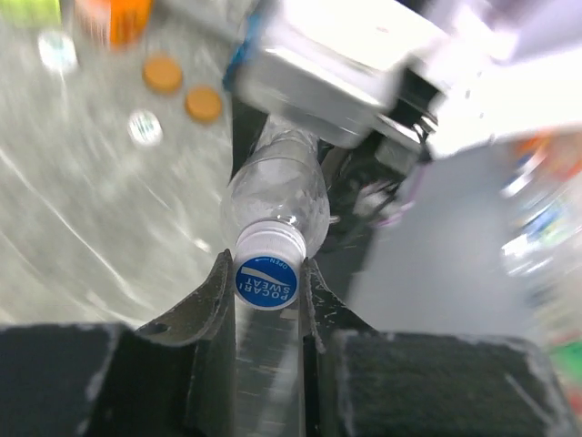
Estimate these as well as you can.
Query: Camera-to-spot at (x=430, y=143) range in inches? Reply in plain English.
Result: Approximately 13.5 inches.
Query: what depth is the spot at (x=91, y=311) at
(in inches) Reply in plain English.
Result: It's about 12.0 inches away.
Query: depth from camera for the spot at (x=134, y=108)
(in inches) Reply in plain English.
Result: I'd say 14.0 inches.
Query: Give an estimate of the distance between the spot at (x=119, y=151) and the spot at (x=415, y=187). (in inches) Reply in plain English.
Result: Roughly 15.9 inches.
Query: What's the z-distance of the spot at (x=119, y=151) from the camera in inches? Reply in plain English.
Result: 13.4 inches.
